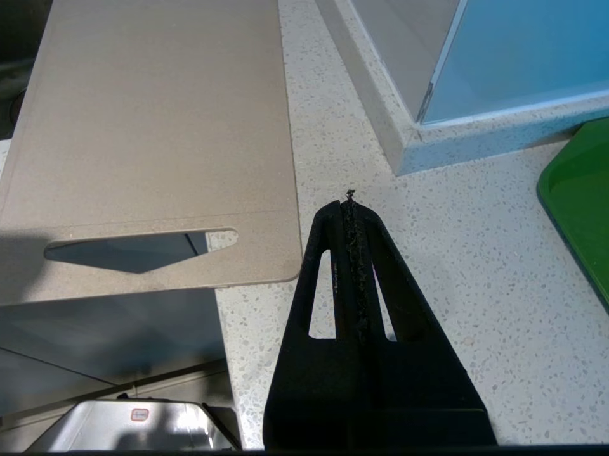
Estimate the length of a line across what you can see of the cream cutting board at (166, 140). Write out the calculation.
True span ≈ 25.4 cm
Edge pixels: (8, 154), (289, 130)
Span in the image = √((289 − 8)² + (154 − 130)²) = 282 px
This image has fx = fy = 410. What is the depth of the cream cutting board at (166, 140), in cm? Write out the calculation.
Distance from the camera = focal length × true span / span in the image = 410 × 25.4 / 282 = 36.9 cm
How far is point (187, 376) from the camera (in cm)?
114.6
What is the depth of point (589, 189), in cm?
36.6
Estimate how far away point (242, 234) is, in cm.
33.3
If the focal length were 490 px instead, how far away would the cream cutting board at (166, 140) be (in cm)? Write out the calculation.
Distance from the camera = focal length × true span / span in the image = 490 × 25.4 / 282 = 44.1 cm
